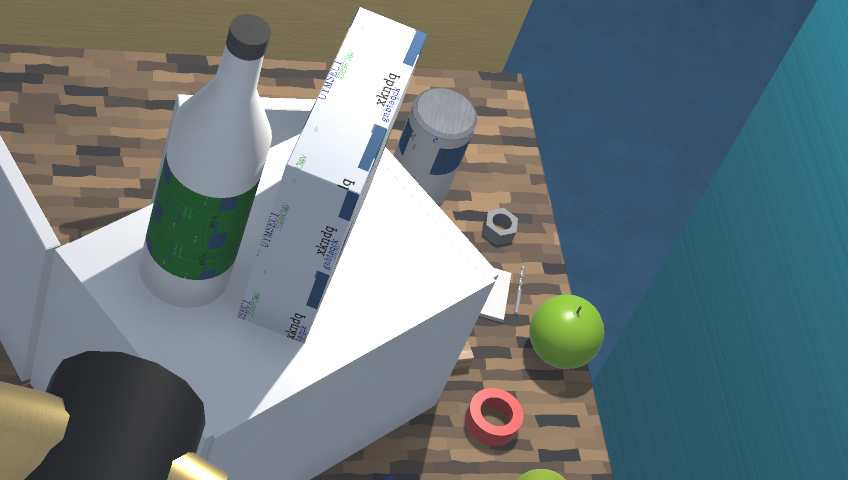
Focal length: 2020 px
### What distance is there between the box at pixel (330, 174) and the bottle at pixel (210, 176) (centimetres)? Return JSON.
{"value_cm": 9}

### Answer this for the image: pixel (135, 200) closer to the camera than the box at pixel (330, 174)? Return JSON.
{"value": false}

### Compute the norm of the vector from pixel (135, 200) to the can at pixel (436, 139). (in centimetres) Return JSON.
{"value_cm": 30}

### What's the depth to the bottle at pixel (210, 176) (centimetres)? Return JSON.
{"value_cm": 153}

### i need the depth for the can at pixel (436, 139)
(in centimetres) Return JSON.
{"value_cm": 197}

